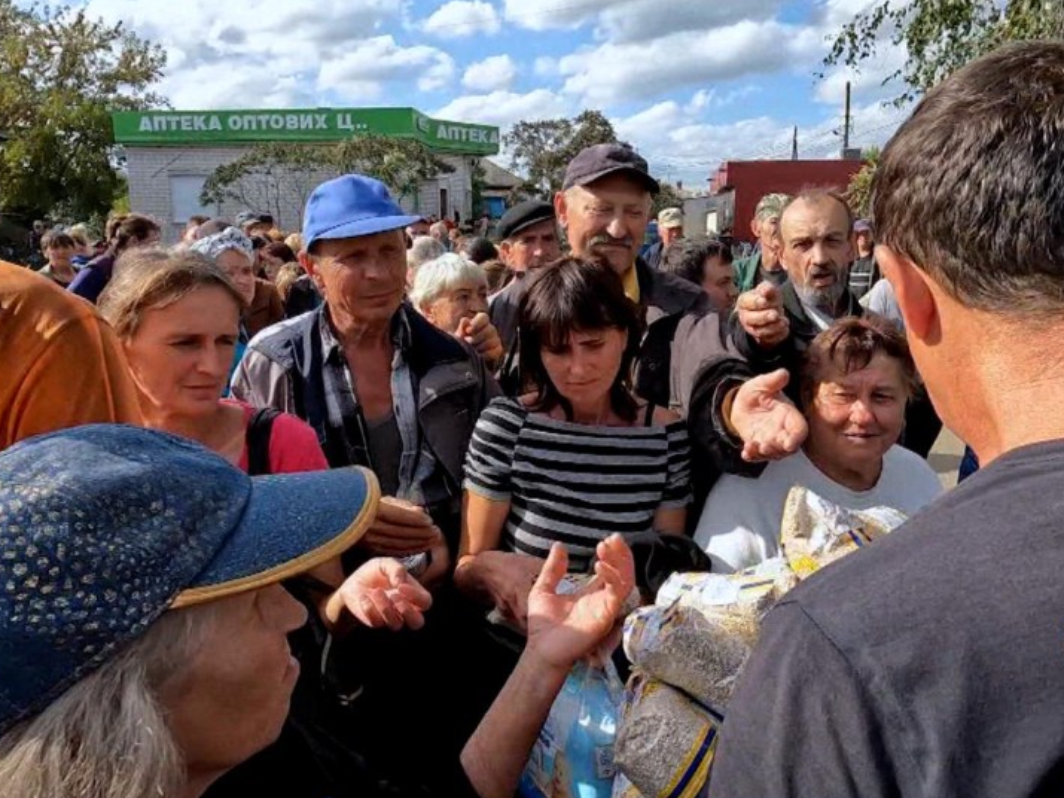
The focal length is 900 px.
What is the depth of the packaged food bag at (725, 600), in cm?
145.7
